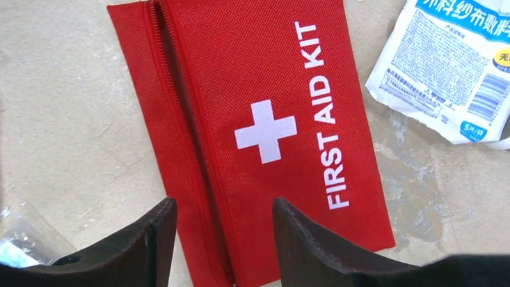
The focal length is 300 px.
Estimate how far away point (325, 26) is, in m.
0.172
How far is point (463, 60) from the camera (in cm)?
18.6
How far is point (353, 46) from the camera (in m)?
0.196
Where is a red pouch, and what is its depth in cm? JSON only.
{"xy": [243, 71], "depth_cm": 16.8}
